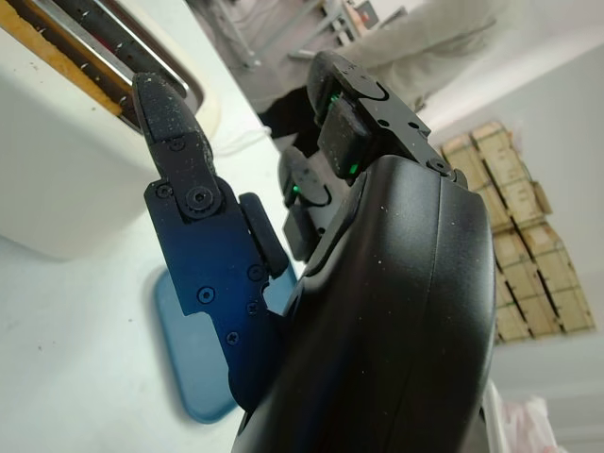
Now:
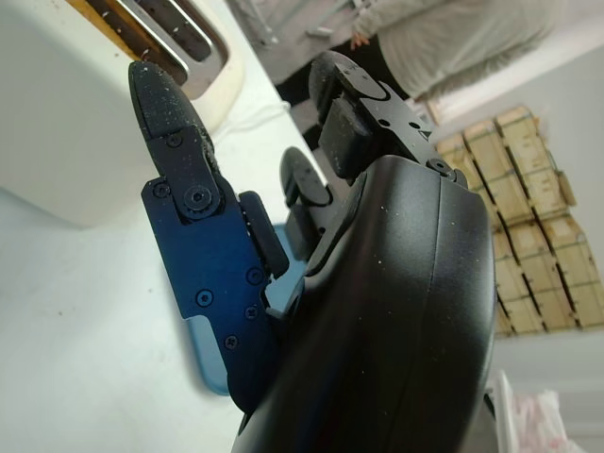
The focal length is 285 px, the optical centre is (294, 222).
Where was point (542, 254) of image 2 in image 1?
[523, 261]
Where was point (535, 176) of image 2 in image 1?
[512, 187]
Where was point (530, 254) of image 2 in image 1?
[512, 262]
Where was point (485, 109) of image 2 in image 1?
[461, 125]
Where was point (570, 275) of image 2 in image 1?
[551, 281]
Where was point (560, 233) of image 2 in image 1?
[538, 241]
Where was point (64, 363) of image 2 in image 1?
[44, 398]
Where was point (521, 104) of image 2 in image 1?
[494, 119]
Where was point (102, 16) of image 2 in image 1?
[80, 68]
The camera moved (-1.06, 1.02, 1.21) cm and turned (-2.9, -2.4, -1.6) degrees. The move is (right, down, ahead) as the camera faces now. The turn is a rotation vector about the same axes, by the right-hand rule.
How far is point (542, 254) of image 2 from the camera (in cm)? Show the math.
Match in image 1: (523, 261)
Lens distortion: small
Corrected for the turn = (523, 261) rotated by (2.9, 2.4, 1.6) degrees = (541, 254)
Disparity in x = 541 − 542 = -1 px, too small to triangulate
Depth ≈ 258.3 cm
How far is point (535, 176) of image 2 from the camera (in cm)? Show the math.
Match in image 1: (512, 187)
Lens distortion: small
Corrected for the turn = (512, 187) rotated by (2.9, 2.4, 1.6) degrees = (534, 177)
Disparity in x = 534 − 535 = -1 px, too small to triangulate
Depth ≈ 251.0 cm
